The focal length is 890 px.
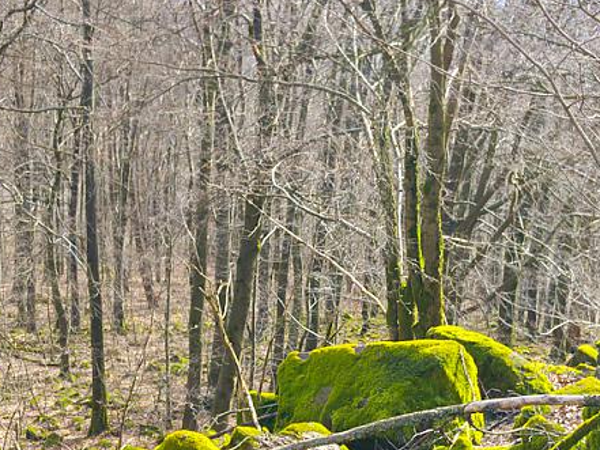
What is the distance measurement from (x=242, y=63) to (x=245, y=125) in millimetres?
1321

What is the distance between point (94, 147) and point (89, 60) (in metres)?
4.90

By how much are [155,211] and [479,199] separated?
26.5 ft

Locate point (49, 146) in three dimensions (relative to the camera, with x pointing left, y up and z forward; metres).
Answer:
(6.28, 1.96, 22.57)

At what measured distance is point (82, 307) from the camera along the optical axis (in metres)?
21.3

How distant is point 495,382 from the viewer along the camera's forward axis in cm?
872

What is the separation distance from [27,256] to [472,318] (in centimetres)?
1197

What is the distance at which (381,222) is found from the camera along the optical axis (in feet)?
39.4

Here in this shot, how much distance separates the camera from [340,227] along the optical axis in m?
15.3

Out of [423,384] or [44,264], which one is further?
[44,264]

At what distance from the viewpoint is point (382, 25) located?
391 inches

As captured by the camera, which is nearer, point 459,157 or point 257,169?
point 257,169

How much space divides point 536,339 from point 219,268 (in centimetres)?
746

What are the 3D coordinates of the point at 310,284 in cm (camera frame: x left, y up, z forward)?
(-23, -128, 1872)

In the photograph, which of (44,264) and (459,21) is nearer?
(459,21)

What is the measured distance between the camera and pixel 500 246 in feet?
52.2

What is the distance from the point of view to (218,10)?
39.9ft

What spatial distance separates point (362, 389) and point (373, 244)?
6478 millimetres

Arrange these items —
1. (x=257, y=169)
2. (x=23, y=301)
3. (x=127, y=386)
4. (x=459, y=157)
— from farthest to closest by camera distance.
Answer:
(x=23, y=301), (x=127, y=386), (x=459, y=157), (x=257, y=169)

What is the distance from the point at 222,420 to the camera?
13.4 meters

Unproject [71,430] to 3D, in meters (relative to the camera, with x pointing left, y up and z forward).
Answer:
(4.38, -3.94, 16.82)

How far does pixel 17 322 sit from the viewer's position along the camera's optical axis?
2270 centimetres

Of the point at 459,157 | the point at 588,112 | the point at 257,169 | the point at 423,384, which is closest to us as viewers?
the point at 588,112
